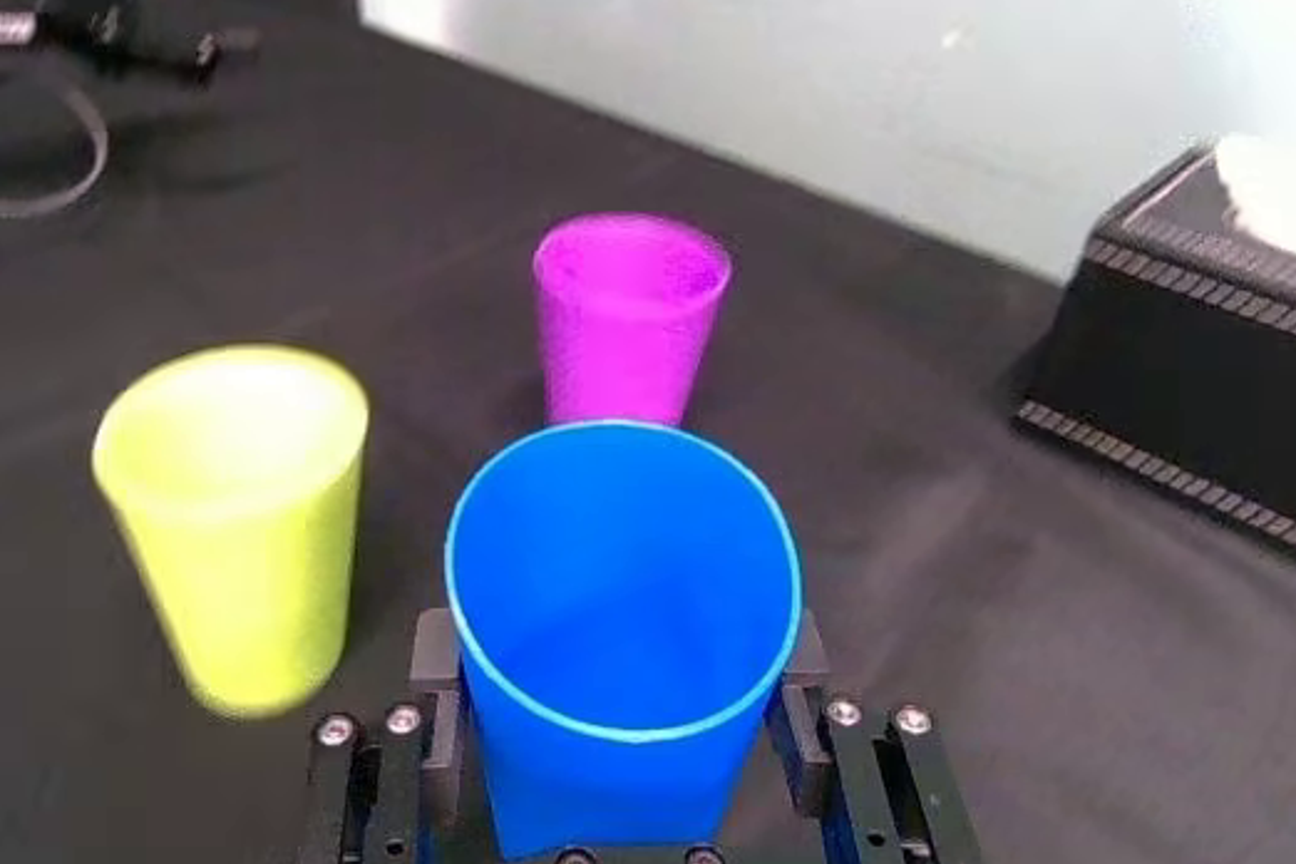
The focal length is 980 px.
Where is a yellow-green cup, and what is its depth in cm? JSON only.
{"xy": [239, 517], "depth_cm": 21.2}
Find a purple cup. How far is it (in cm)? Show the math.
Pixel: (631, 319)
Endpoints: (536, 317), (714, 321)
Size in the image = √((714 - 536)² + (321 - 317)²) = 178 px
Actual size ≈ 5.9 cm
Depth = focal length · actual size / size in the image = 980 · 5.9 / 178 = 32.5 cm
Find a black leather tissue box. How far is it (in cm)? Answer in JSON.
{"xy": [1217, 378], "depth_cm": 33.8}
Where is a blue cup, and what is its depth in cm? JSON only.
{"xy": [621, 629], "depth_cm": 20.0}
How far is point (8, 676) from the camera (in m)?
0.27
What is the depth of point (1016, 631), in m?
0.31
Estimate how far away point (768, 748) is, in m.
0.27
